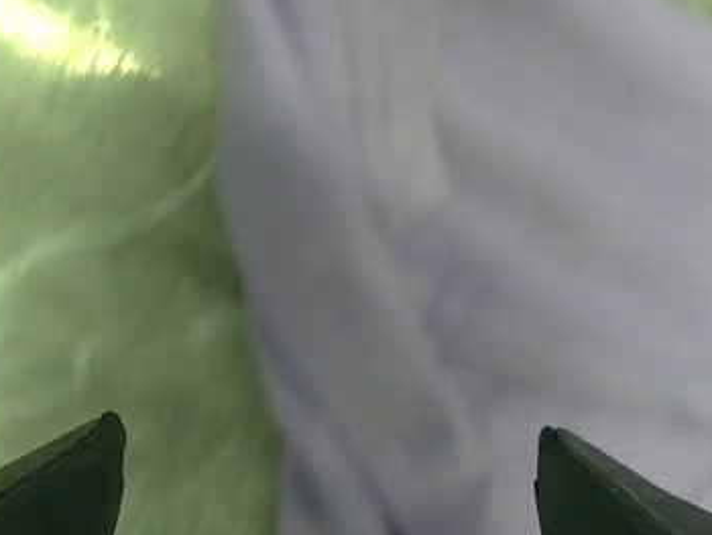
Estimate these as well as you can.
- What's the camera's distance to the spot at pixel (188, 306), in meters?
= 0.196
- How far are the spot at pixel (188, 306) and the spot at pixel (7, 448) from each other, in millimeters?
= 55
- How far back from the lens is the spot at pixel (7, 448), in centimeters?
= 18.8
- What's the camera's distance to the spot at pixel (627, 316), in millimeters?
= 234
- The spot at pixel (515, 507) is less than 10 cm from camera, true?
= No.
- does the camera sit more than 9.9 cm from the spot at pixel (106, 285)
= Yes.
